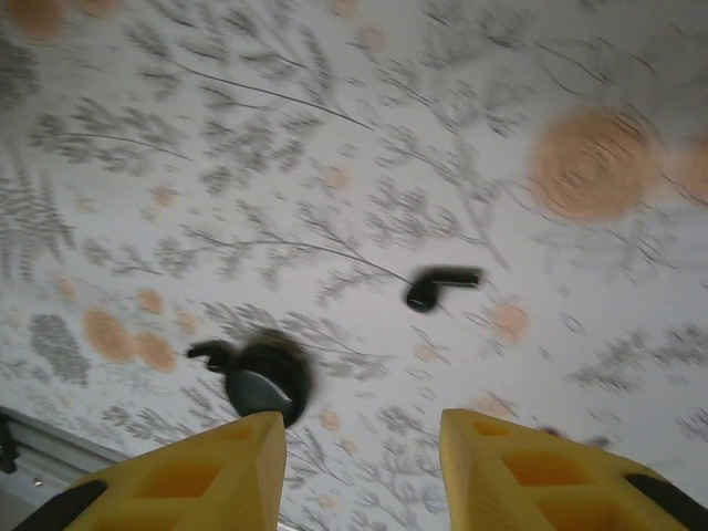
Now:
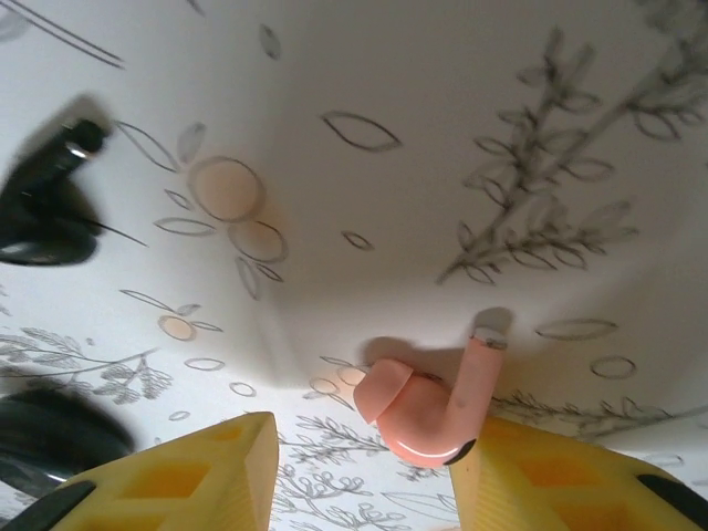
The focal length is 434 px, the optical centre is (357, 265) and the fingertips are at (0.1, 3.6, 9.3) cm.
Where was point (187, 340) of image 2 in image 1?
[423, 360]
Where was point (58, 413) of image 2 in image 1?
[284, 359]
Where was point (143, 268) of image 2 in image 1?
[439, 323]
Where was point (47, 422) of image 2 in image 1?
[281, 362]
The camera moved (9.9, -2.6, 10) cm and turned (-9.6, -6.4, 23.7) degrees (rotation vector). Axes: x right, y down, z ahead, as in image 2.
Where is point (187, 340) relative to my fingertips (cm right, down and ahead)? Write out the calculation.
Same point in image 1: (423, 360)
Lens distortion: small
With the camera's turn undone = (423, 360) rotated by (9.6, 6.4, -23.7) degrees = (489, 245)
Disparity in x = 489 − 187 = 302 px
Pixels from centre = 489 − 357 = 132 px
Depth = (focal length × move right − pixels from centre × move ahead) / disparity = (434 × 9.9 − 132 × 10) / 302 = (4296.6 − 1320) / 302 = 2976.6 / 302 = 9.9 cm
Right of the camera = (x − centre x) × depth / focal length = (187 − 357) × 9.9 / 434 = -3.9 cm
Down from the camera = (y − centre y) × depth / focal length = (340 − 265) × 9.9 / 434 = 1.7 cm
Offset = (right, down, depth) − fingertips = (-3.9, 1.7, 9.9) − (0.1, 3.6, 9.3) = (-4.0, -1.9, 0.6) cm
Between the fingers? maybe
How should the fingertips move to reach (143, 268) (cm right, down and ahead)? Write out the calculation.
Same point in image 1: (439, 323)
Lens distortion: small
With the camera's turn undone = (439, 323) rotated by (9.6, 6.4, -23.7) degrees = (491, 204)
Disparity in x = 491 − 143 = 348 px
Pixels from centre = 491 − 357 = 134 px
Depth = (focal length × move right − pixels from centre × move ahead) / disparity = (434 × 9.9 − 134 × 10) / 348 = (4296.6 − 1340) / 348 = 2956.6 / 348 = 8.5 cm
Right of the camera = (x − centre x) × depth / focal length = (143 − 357) × 8.5 / 434 = -4.2 cm
Down from the camera = (y − centre y) × depth / focal length = (268 − 265) × 8.5 / 434 = 0.1 cm
Offset = (right, down, depth) − fingertips = (-4.2, 0.1, 8.5) − (0.1, 3.6, 9.3) = (-4.3, -3.5, -0.8) cm
Between the fingers? no
